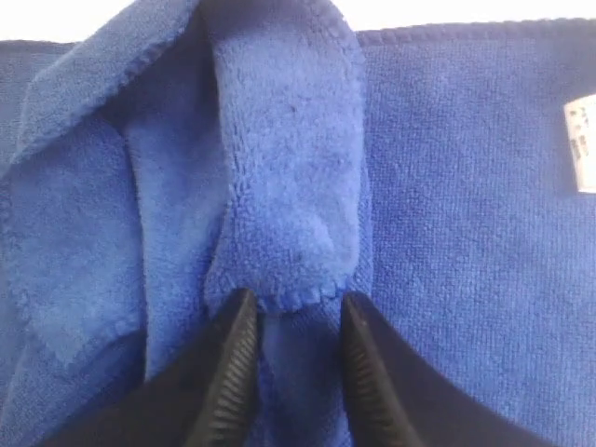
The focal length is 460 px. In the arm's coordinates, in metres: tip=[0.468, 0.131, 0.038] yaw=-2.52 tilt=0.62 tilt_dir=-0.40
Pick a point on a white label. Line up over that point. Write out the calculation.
White label: pixel (581, 144)
Going straight down, the gripper lands at: (295, 326)
Error right in the picture ≈ 0.075 m
Error up in the picture ≈ 0.051 m
Picture right, in the arm's axes = (cos(yaw), sin(yaw)) = (cos(-2.52), sin(-2.52)) = (-0.813, -0.582)
Picture up, in the arm's axes = (-sin(yaw), cos(yaw)) = (0.582, -0.813)
Move = error right × picture right + error up × picture up = 0.075 × (-0.813, -0.582) + 0.051 × (0.582, -0.813) = (-0.031, -0.085) m
Goal = tip + move = (0.468, 0.131) + (-0.031, -0.085) = (0.437, 0.046) m
Length of the move = √((-0.031)² + (-0.085)²) = 0.090 m
Lined up before the move (within 0.02 m)? 0.090 ≥ 0.02, so no
